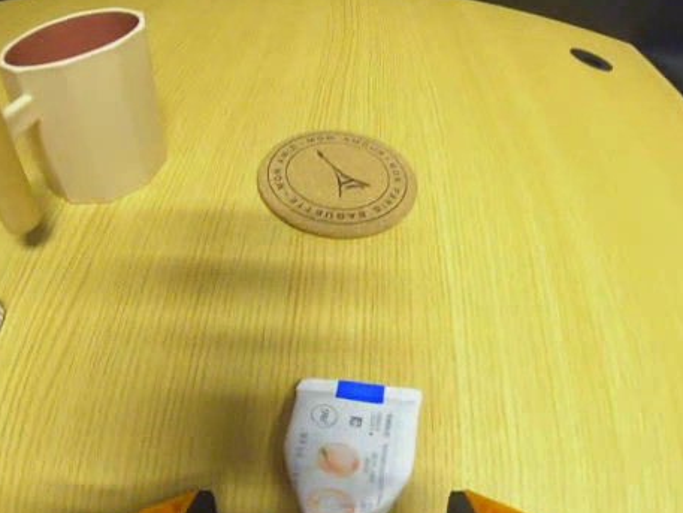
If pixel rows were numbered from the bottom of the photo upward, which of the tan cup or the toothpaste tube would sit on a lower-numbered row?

the toothpaste tube

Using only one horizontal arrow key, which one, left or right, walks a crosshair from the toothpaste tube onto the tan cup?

left

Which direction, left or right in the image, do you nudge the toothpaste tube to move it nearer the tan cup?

left

